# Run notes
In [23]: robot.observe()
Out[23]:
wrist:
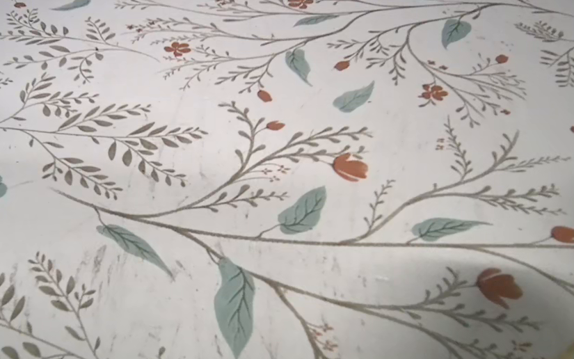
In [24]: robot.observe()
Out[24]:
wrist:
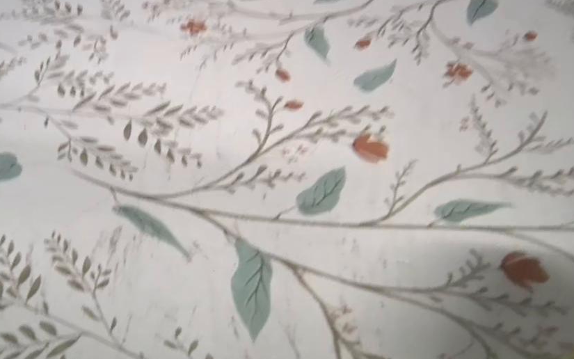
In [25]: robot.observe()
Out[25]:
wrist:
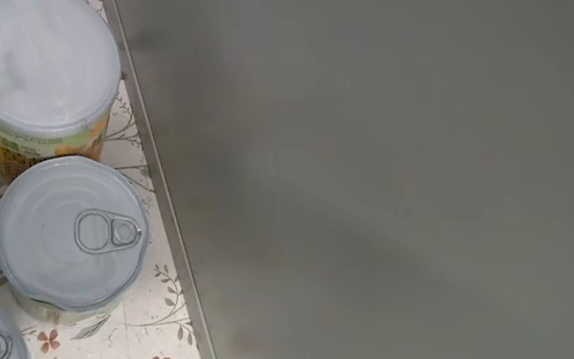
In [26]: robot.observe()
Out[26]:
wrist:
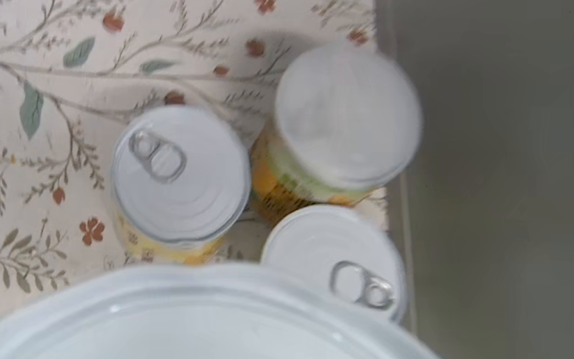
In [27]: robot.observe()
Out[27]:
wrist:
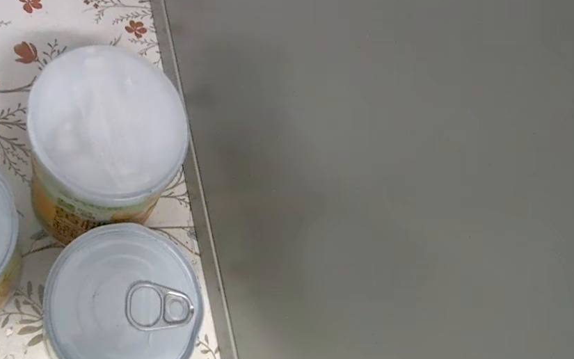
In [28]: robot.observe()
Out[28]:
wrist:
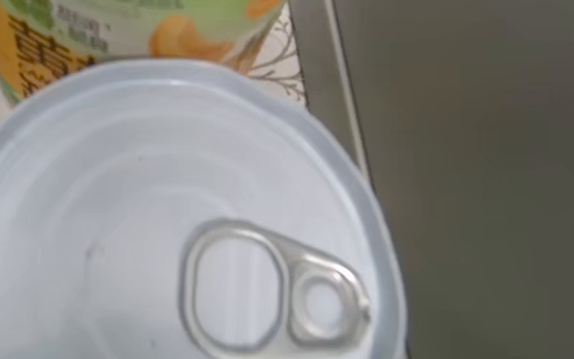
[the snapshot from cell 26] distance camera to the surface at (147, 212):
9.1 inches
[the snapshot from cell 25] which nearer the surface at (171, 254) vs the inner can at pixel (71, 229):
the inner can at pixel (71, 229)
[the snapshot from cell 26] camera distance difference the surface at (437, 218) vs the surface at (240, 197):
2.1 inches
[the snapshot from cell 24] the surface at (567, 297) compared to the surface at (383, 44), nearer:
the surface at (567, 297)
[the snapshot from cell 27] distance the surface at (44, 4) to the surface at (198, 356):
9.7 inches
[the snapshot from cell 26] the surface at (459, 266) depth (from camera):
11.0 inches
